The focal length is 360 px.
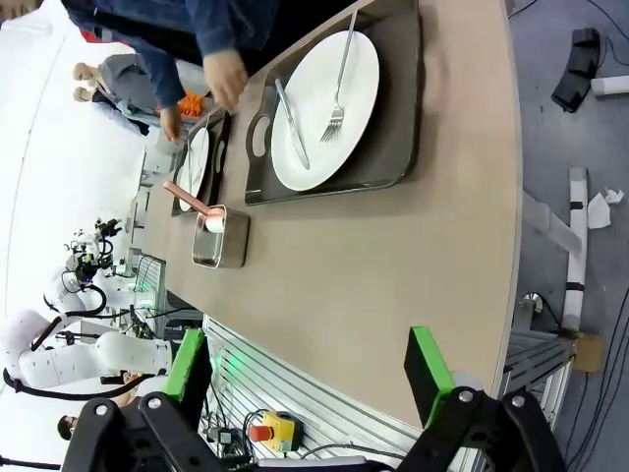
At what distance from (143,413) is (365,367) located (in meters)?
0.34

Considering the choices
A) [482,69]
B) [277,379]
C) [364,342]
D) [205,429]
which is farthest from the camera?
[205,429]

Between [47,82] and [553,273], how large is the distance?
17.407 ft

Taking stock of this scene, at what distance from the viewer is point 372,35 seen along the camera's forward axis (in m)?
0.45

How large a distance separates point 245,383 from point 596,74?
148.5cm

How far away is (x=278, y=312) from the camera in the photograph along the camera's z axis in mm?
560

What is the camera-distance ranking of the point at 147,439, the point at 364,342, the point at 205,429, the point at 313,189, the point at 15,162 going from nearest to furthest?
the point at 147,439 < the point at 364,342 < the point at 313,189 < the point at 205,429 < the point at 15,162

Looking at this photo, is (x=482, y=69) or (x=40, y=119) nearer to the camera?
(x=482, y=69)

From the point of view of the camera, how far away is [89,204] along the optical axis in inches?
160.87

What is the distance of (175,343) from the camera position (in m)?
1.08

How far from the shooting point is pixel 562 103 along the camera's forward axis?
92.0 cm

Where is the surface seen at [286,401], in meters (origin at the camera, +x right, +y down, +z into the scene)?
(-0.067, 0.364, 0.761)

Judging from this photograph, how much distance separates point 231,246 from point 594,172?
42.44 inches

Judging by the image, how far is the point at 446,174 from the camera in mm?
344

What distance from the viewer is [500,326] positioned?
10.81 inches

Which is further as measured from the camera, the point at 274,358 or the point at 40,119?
the point at 40,119

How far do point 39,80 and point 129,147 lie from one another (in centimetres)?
165.7

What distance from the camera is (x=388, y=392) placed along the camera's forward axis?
0.36m

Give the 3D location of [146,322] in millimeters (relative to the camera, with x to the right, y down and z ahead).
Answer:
(-1098, 515, 2106)

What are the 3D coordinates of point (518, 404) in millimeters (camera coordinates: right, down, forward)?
(61, 48, 87)

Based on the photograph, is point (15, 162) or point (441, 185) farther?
point (15, 162)

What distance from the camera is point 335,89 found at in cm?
49.1

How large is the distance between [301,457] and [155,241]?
7.532 feet
